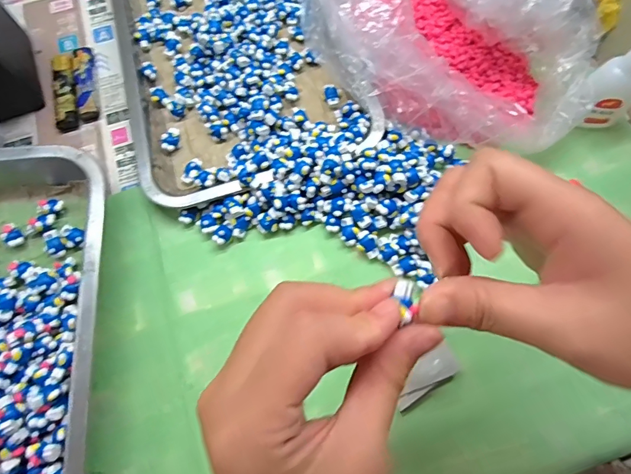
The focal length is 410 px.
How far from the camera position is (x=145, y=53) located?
15.42 inches

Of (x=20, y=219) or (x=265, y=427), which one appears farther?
(x=20, y=219)

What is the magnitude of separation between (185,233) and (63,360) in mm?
120

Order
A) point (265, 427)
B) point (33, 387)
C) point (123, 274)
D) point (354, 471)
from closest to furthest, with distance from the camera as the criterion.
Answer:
point (265, 427) < point (354, 471) < point (33, 387) < point (123, 274)

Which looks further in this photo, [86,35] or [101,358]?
[86,35]

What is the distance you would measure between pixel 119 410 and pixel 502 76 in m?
0.41

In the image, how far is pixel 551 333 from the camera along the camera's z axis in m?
0.15

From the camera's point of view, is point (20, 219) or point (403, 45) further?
point (20, 219)

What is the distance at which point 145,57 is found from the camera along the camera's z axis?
391 millimetres

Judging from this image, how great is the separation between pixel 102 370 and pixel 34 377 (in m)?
0.04

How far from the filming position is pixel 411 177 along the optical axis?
31.2cm

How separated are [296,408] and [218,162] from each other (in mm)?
263

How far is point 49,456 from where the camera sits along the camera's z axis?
26.4 centimetres

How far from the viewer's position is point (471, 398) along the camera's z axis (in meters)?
0.29

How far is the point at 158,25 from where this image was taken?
0.39 meters

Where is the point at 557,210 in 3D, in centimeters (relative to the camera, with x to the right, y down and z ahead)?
(8.7, -1.0, 14.7)

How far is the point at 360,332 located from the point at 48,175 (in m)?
0.32

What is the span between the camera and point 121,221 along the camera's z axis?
346 mm

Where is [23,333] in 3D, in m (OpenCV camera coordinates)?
(-0.200, 0.065, 0.287)

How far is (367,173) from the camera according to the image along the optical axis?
1.022 feet

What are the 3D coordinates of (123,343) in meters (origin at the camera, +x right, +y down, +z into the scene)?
(-0.142, 0.077, 0.309)

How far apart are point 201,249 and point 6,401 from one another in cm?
15.7

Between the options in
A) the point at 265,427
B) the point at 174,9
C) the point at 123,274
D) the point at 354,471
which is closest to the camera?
the point at 265,427
